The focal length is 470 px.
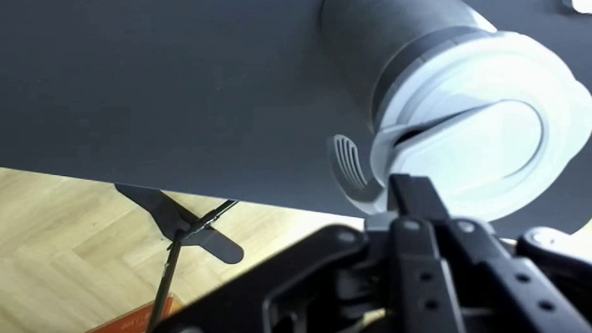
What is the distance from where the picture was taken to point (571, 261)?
0.357 ft

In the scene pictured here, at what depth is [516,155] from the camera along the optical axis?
0.609 feet

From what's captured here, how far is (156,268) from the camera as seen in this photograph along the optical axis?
1470mm

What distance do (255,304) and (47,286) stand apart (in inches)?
63.23

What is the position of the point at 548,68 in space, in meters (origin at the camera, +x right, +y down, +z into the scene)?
(0.096, -0.037, 0.171)

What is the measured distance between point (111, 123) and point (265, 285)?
0.372 m

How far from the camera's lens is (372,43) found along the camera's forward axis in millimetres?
233

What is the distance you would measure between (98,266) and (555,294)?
152.8 centimetres

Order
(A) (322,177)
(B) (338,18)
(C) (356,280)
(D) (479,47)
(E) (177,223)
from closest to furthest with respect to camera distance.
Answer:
(C) (356,280)
(D) (479,47)
(B) (338,18)
(A) (322,177)
(E) (177,223)

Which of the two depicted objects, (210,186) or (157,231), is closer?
(210,186)

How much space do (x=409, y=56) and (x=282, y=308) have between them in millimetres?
131

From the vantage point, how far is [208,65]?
408mm

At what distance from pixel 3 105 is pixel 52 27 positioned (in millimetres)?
87

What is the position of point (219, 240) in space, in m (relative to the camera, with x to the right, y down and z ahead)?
(-0.221, 0.214, 1.385)

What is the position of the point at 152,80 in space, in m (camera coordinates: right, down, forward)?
(-0.123, -0.074, 0.413)

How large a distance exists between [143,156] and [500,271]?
39.9 centimetres

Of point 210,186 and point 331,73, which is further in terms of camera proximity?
point 210,186

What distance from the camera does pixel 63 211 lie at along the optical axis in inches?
53.27

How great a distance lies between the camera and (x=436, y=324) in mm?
81

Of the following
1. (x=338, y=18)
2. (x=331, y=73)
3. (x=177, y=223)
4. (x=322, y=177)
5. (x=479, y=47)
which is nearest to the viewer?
(x=479, y=47)

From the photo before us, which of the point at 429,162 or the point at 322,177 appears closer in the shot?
the point at 429,162

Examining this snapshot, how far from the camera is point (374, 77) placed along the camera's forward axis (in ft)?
0.703

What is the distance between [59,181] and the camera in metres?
1.307
